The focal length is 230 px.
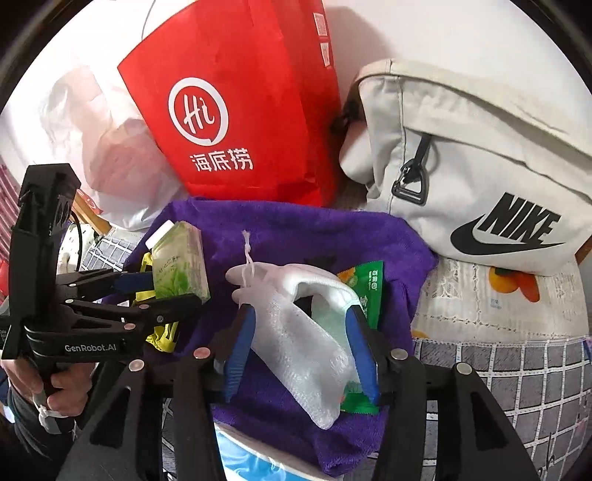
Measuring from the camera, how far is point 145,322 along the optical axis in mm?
114

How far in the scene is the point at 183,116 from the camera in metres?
0.193

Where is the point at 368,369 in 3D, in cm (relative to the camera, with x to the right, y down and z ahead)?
(2.5, 4.5, 7.5)

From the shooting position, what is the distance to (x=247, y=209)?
0.260 metres

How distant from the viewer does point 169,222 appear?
0.274 metres

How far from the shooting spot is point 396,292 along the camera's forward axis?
0.168m

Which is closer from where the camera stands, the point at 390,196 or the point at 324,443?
the point at 324,443

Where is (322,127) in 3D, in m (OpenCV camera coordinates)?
(0.021, -0.122, 0.200)

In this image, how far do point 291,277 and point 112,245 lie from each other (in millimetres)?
423

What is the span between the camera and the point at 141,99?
0.181 meters

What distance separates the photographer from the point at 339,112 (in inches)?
8.85

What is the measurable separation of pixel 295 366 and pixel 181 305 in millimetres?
90

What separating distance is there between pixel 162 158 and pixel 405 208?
14.06 inches

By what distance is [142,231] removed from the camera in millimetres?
347

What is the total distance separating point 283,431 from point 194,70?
0.310 m

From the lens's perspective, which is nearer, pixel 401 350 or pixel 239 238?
pixel 401 350

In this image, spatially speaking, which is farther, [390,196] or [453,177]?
[390,196]

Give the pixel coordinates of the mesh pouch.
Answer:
[300, 340]
